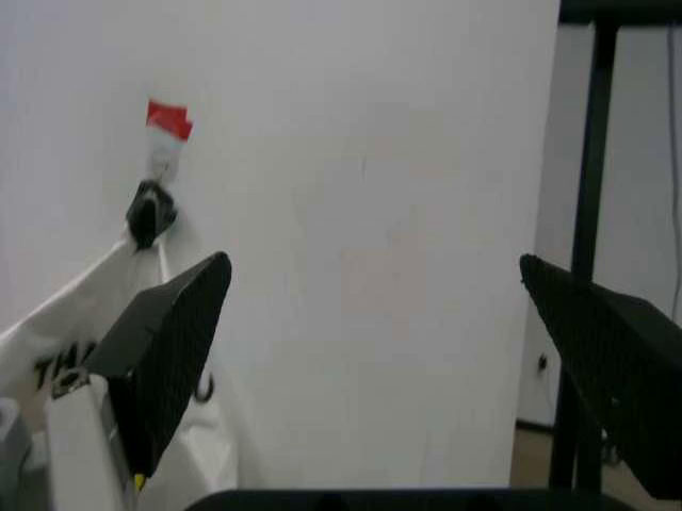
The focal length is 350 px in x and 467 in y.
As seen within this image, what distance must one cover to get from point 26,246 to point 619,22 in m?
1.129

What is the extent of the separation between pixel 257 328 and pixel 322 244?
117 mm

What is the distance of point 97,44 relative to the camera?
44.9 centimetres

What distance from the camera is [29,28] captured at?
0.444 meters

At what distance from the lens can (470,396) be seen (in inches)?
17.94

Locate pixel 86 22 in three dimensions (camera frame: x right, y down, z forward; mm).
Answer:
(-328, -235, 449)

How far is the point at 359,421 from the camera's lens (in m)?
0.447

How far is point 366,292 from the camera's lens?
17.87 inches

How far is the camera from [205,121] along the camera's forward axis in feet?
1.484

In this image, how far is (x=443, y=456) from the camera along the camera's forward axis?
0.451m

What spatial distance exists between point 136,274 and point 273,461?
0.810 ft

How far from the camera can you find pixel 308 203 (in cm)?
45.5

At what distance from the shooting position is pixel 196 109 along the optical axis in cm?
45.2

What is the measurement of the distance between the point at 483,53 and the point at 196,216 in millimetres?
423

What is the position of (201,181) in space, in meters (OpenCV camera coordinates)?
(-0.175, -0.077, 0.449)

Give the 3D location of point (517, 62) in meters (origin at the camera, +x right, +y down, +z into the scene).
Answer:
(0.252, -0.208, 0.476)

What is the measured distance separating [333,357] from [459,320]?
17.2 cm

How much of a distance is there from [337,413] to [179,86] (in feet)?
1.252
